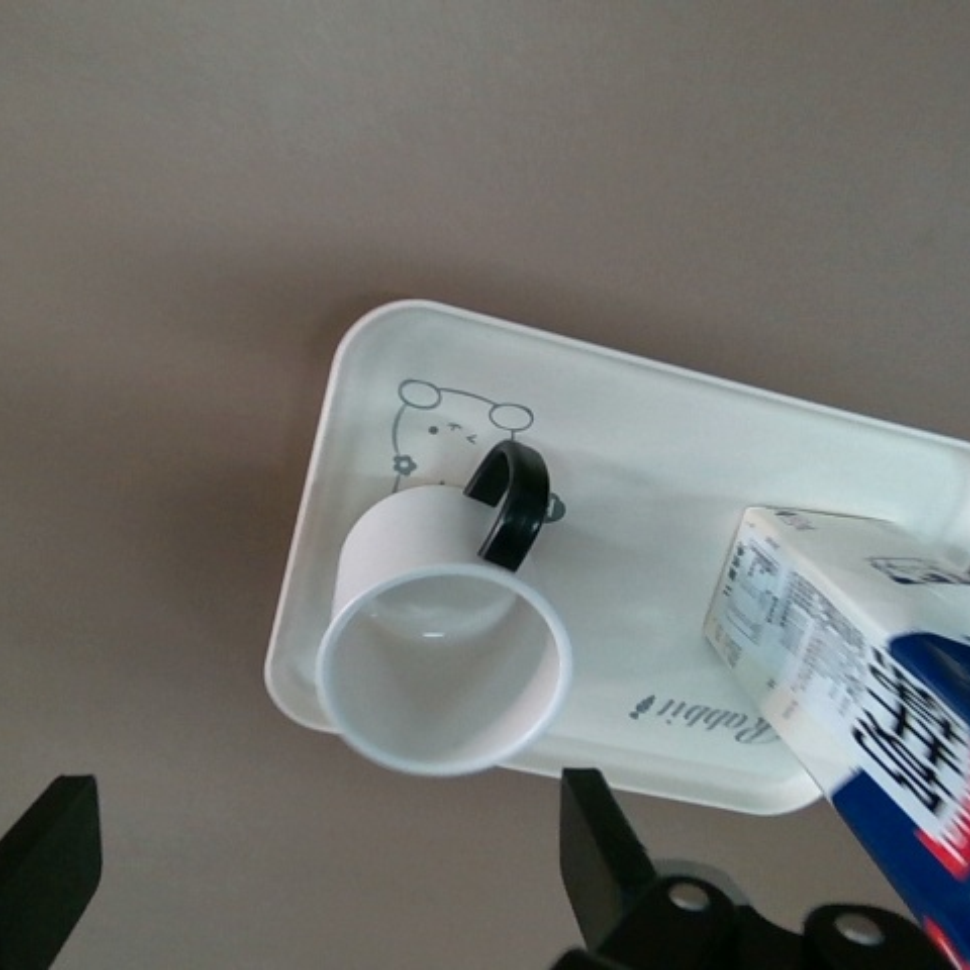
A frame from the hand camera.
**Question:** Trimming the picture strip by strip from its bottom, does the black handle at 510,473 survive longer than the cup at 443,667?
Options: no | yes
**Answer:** yes

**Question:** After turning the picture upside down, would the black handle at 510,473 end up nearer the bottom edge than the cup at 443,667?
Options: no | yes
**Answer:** yes

